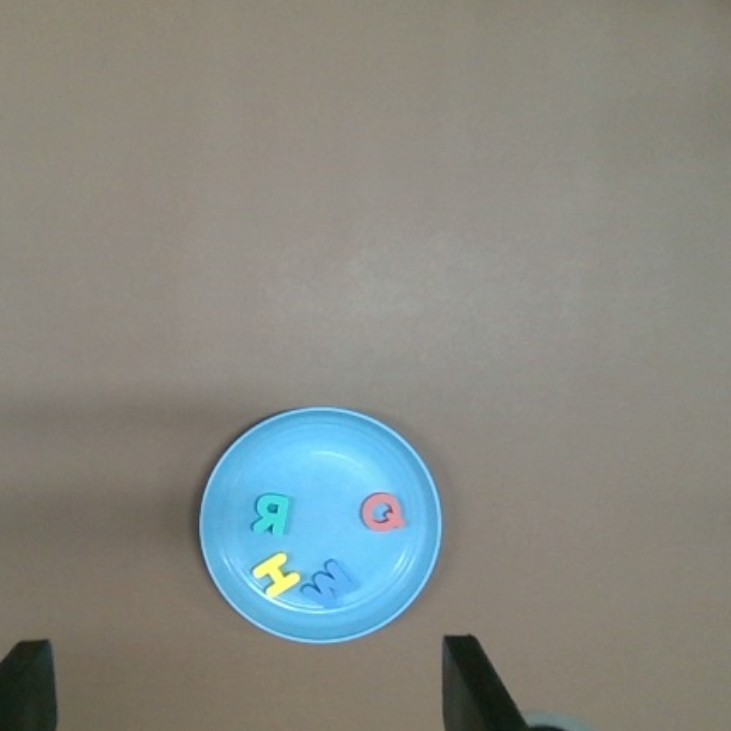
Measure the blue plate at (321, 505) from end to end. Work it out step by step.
True span ≈ 19.7 cm
Opposite edges: (200, 524), (440, 524)
Span in the image = 440 - 200 = 240 px
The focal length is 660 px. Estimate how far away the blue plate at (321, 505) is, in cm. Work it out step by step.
Depth = focal length · true span / span in the image = 660 · 19.7 / 240 = 54.2 cm
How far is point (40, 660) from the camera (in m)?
0.140
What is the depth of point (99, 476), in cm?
55.7
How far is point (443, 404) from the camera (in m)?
0.552
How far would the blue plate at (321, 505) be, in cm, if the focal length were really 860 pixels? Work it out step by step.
Depth = focal length · true span / span in the image = 860 · 19.7 / 240 = 70.6 cm
